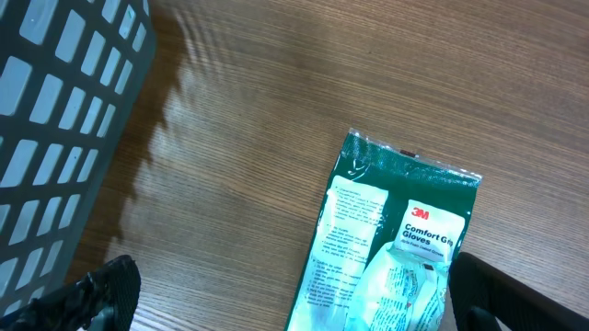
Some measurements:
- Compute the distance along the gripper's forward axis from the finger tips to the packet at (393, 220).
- Roughly 15.0 cm ahead of the tips.
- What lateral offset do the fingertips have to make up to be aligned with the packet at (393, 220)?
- Close to 8.9 cm right.
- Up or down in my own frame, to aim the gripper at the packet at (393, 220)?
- It's down in the gripper's frame.
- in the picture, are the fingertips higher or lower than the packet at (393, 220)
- In the picture, the fingertips appear lower than the packet at (393, 220).
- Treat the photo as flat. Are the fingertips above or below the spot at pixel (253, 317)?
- The fingertips appear above the spot at pixel (253, 317) in the photo.
